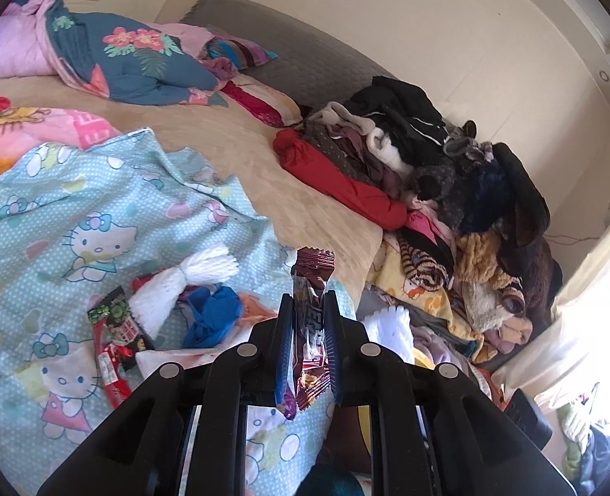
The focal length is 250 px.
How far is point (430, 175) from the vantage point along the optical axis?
0.813 metres

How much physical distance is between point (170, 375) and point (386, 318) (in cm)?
16.5

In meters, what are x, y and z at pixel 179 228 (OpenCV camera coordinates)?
(-0.170, -0.025, 0.314)

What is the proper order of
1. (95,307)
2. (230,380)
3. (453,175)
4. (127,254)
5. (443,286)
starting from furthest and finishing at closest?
(443,286) → (453,175) → (127,254) → (95,307) → (230,380)

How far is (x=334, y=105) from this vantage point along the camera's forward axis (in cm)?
87.6

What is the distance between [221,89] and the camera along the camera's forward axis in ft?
3.448

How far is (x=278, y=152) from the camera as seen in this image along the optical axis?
82.4 cm

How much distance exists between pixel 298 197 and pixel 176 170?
361 millimetres

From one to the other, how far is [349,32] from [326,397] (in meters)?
1.927

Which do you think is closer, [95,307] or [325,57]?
[95,307]

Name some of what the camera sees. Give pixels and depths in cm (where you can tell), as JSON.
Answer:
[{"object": "plain cream wall", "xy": [448, 35]}, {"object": "wide bed", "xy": [240, 157], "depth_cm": 65.1}, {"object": "pale curtain", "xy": [584, 322]}]

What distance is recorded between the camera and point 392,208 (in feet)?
2.882

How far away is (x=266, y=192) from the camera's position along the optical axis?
1.939 feet

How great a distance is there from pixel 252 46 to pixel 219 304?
1592 mm

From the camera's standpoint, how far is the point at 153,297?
19.6 centimetres

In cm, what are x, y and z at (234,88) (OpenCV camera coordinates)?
(-36.7, -81.6, 107.8)

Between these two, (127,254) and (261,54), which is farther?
(261,54)

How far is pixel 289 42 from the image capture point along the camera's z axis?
119.5 cm
